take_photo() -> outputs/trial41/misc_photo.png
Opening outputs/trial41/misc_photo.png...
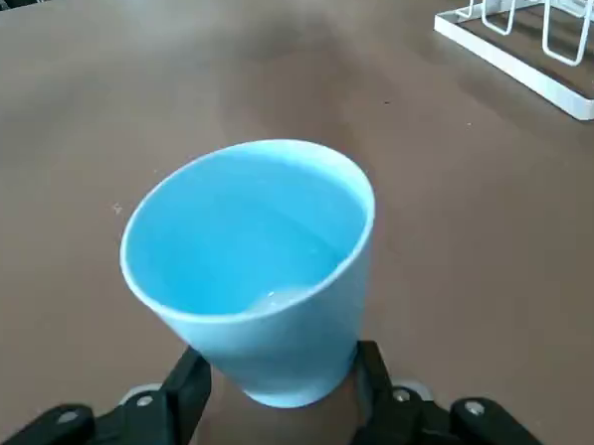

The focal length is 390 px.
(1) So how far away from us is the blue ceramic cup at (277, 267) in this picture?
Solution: About 15.5 cm.
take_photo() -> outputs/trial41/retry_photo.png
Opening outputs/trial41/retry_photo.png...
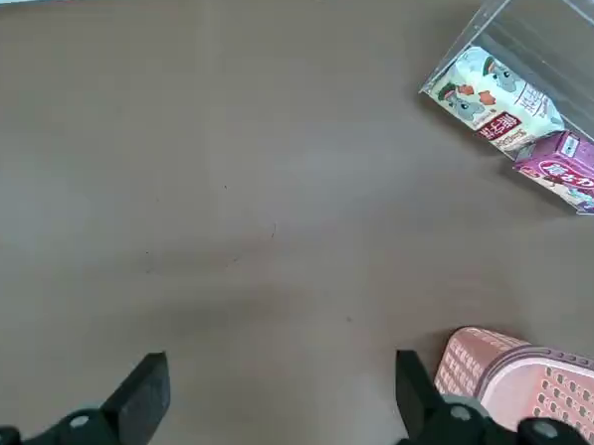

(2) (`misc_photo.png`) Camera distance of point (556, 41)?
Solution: 33.7 cm, roughly.
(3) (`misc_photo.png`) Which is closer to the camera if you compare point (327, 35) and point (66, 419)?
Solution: point (66, 419)
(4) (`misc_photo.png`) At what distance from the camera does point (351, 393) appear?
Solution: Roughly 15.3 cm from the viewpoint.
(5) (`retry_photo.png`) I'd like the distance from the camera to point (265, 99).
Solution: Looks like 57.8 cm.
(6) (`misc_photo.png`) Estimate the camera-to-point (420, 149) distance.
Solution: I'd say 26.0 cm.
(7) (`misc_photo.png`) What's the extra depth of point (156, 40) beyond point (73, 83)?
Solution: By about 7.4 cm.
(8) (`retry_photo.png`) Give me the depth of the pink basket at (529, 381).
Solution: It's roughly 59.3 cm from the lens.
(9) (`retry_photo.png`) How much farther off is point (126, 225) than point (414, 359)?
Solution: Point (126, 225) is 46.3 cm farther back.
